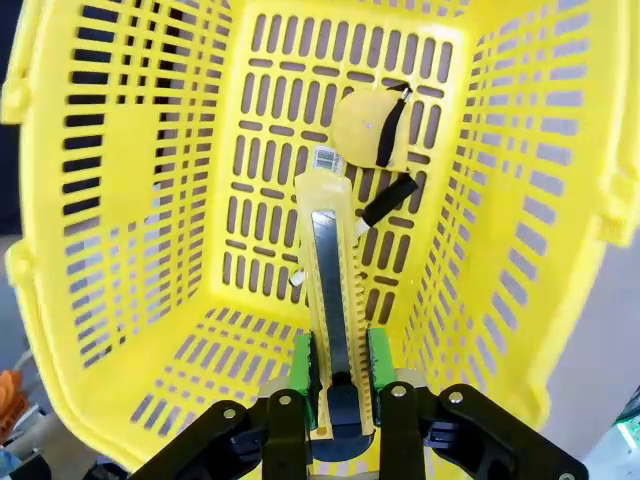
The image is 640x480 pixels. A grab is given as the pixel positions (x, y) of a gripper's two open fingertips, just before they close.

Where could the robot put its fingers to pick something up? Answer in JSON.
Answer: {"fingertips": [[347, 171], [398, 67]]}

